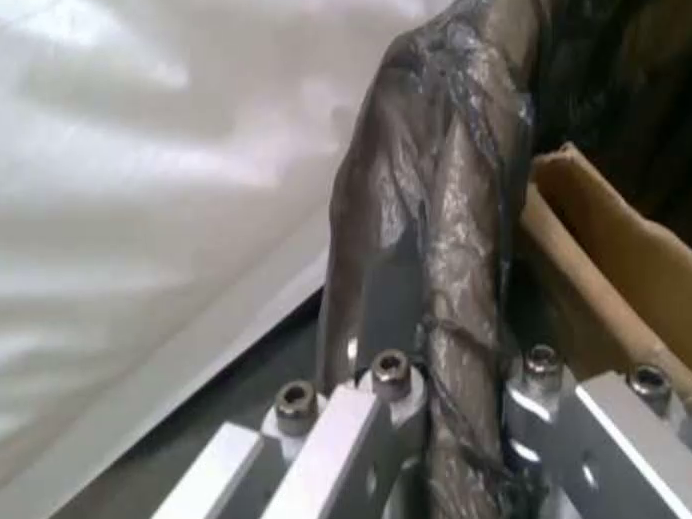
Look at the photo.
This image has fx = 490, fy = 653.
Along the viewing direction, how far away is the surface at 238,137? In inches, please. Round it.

11in

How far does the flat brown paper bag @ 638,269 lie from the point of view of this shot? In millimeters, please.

138mm

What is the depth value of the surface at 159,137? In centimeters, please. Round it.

27cm

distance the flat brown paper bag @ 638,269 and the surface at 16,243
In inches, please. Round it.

11in

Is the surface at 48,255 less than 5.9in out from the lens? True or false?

False

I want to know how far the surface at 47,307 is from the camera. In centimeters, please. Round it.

28cm

